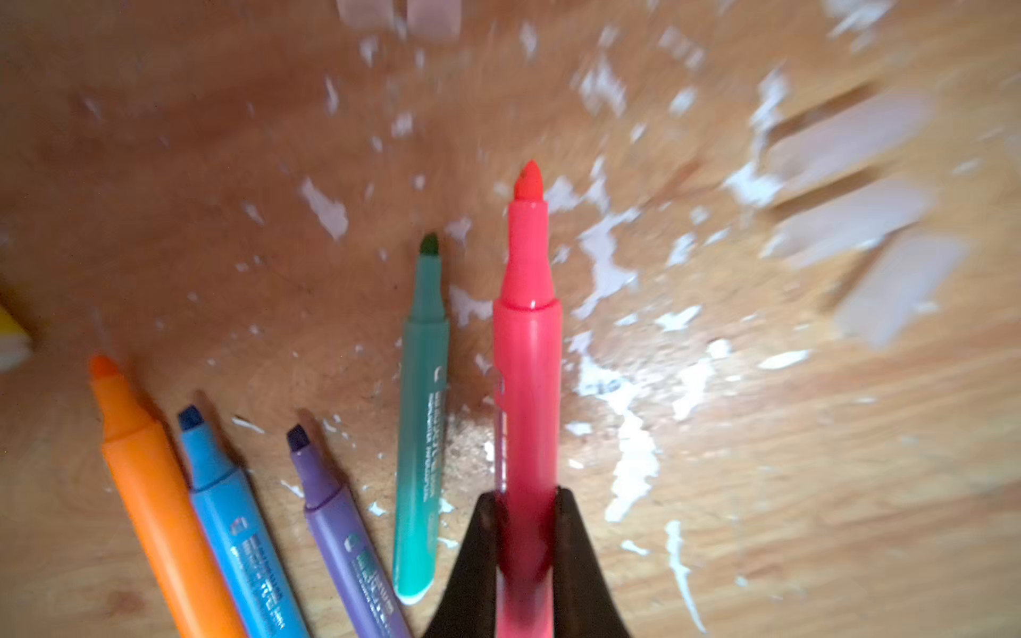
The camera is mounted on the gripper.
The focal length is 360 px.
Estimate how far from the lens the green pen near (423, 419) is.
119 millimetres
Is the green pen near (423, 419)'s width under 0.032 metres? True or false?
true
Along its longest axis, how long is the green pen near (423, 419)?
124 millimetres
